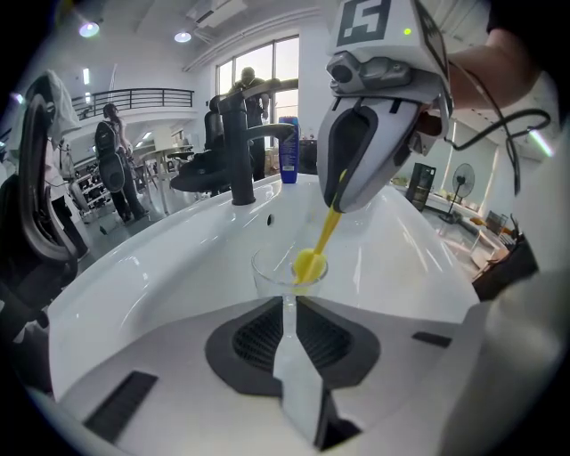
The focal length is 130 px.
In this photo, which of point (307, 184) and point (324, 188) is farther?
point (307, 184)

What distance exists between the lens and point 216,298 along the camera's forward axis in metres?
0.12

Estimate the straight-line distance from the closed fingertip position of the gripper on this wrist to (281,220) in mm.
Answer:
182

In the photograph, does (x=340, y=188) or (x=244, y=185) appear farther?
(x=244, y=185)

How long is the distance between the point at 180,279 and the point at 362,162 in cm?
19.1

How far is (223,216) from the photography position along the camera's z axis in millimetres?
198

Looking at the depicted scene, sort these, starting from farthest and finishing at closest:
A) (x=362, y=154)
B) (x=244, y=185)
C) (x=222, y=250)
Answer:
1. (x=244, y=185)
2. (x=222, y=250)
3. (x=362, y=154)

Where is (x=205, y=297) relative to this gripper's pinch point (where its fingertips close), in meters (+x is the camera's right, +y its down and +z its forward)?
(-0.091, 0.017, 0.005)

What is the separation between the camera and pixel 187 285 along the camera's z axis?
0.11 metres

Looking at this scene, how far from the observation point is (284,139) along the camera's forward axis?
17.4 cm

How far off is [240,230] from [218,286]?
8.1 centimetres

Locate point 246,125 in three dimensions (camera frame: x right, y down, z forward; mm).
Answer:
(-66, -168, 180)

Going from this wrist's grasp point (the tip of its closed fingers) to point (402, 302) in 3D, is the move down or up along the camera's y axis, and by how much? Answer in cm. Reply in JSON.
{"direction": "down", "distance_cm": 4.8}

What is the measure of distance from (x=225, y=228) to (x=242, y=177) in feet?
0.33

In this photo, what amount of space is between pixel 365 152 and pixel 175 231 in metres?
0.23

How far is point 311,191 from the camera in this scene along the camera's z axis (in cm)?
39.7

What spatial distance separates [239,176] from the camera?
0.22 metres

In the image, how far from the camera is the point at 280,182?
1.299ft

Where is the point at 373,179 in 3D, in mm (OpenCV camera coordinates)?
(65, -37, 87)

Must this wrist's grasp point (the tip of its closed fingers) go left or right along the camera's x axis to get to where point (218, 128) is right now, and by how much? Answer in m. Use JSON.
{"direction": "left", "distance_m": 0.608}

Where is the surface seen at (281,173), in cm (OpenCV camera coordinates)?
(-1.5, -16.3, 37.8)

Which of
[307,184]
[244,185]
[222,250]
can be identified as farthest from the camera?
[307,184]

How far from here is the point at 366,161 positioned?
0.09 meters

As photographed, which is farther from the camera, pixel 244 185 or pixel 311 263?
pixel 244 185

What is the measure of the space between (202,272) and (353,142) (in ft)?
0.68

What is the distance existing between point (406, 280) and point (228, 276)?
0.24 meters

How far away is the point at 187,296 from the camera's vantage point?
10.3 centimetres
